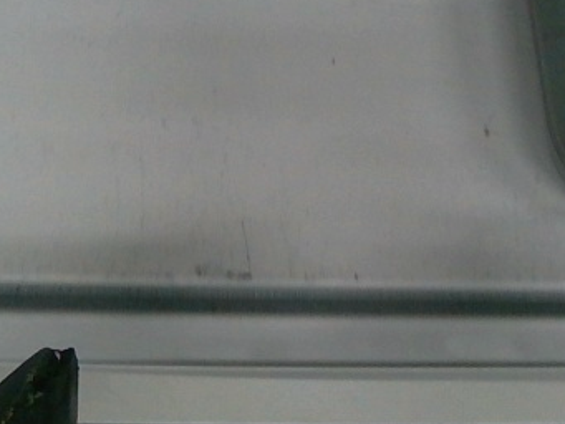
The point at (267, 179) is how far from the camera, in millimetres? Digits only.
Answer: 168
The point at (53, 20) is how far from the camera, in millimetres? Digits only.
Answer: 183
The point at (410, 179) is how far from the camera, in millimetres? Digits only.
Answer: 170
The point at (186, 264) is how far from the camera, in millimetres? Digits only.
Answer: 166
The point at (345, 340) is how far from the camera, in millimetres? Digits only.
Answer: 161
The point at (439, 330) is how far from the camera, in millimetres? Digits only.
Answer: 164
